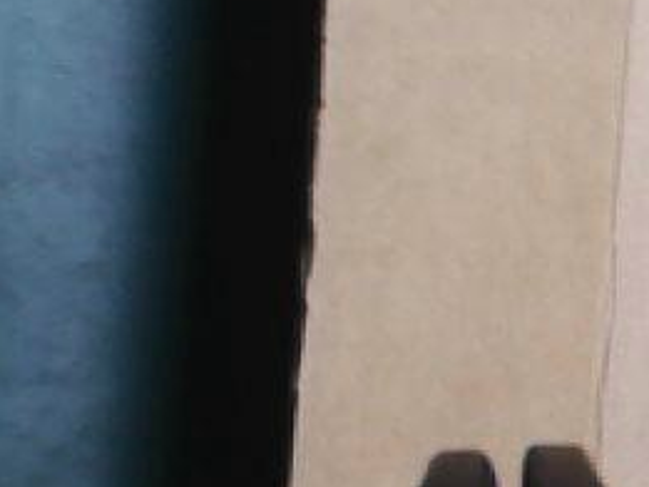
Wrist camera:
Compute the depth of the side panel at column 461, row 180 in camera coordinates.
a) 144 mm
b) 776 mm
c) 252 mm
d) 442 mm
c)
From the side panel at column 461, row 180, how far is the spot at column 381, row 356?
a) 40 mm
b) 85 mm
a)
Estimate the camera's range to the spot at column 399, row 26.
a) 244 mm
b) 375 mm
a)
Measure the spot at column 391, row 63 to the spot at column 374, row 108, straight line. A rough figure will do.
10 mm
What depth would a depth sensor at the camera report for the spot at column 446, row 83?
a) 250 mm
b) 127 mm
a)
